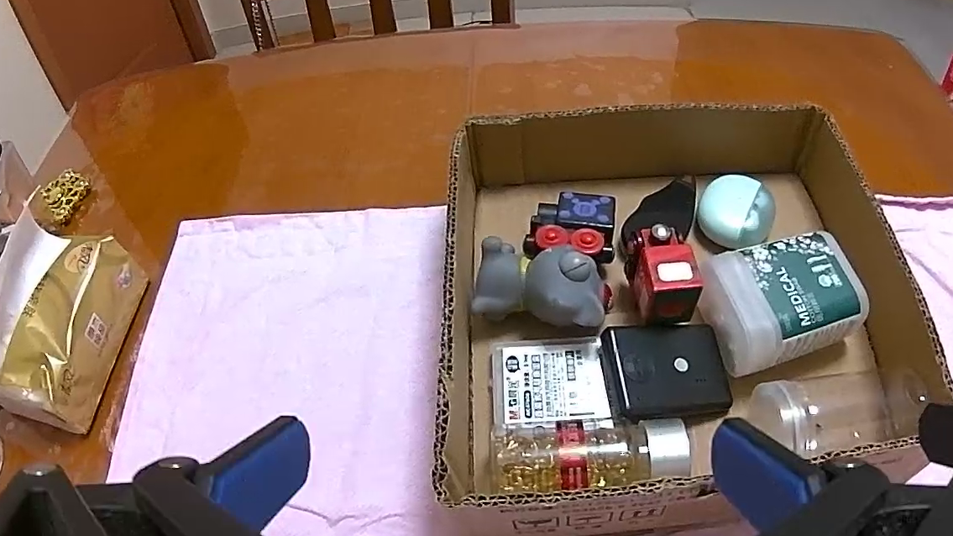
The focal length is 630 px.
**Question:** 50mm wide hole, the red block toy located at (665, 273) pass or not
(yes/no)
**Answer:** yes

**Question:** Can you estimate how long the red block toy located at (665, 273) is? A rough figure will do. Reply in plain English.
**Answer:** Roughly 53mm at its longest.

**Question:** How far does the red block toy located at (665, 273) lie from the point of view of this shot? A rough figure will do. Reply in plain English.
**Answer:** About 316mm.

**Question:** How far from the grey elephant toy located at (562, 288) is the red block toy located at (665, 273)? A rough figure will do. Reply in plain English.
**Answer:** Somewhere around 54mm.

